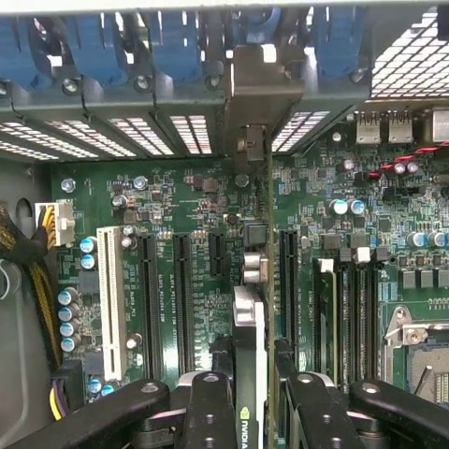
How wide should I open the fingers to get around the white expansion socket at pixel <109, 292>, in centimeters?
roughly 1.3 centimetres
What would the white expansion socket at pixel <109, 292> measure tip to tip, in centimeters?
roughly 8.6 centimetres
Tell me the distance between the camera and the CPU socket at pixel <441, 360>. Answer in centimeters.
roughly 22.0 centimetres
